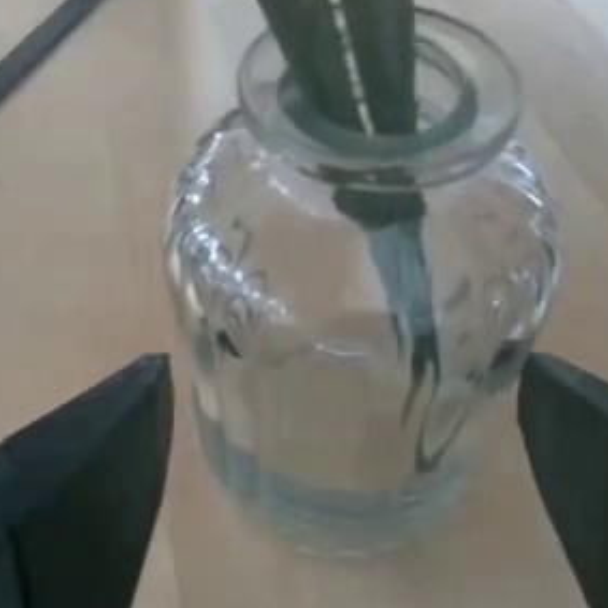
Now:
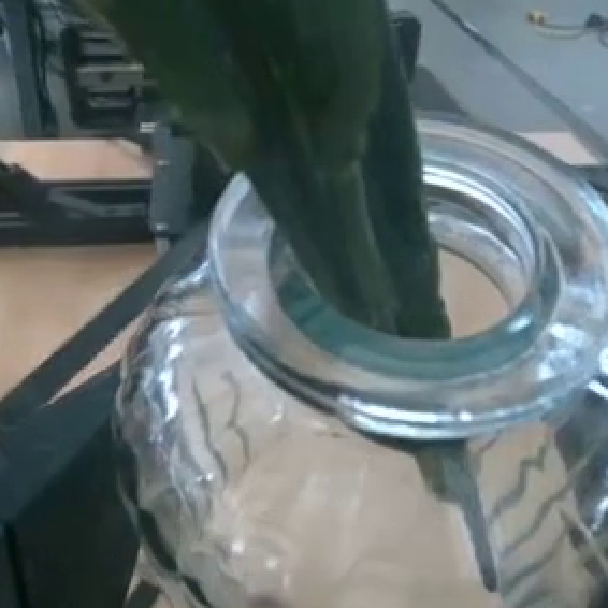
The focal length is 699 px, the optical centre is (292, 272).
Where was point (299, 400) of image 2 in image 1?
moved
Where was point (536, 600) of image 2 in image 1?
moved
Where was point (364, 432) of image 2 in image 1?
moved
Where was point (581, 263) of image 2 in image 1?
moved
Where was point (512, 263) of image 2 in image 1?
moved
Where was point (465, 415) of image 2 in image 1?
moved
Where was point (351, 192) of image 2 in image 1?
moved
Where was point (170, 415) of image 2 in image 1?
moved
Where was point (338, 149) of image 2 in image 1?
moved
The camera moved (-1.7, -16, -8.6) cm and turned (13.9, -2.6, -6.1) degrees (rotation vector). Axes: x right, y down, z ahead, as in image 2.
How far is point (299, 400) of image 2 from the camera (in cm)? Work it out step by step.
Same point in image 1: it moved, so can't triangulate
Depth ≈ 7.3 cm
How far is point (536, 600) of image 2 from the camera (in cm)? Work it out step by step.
Same point in image 1: it moved, so can't triangulate
Depth ≈ 7.3 cm
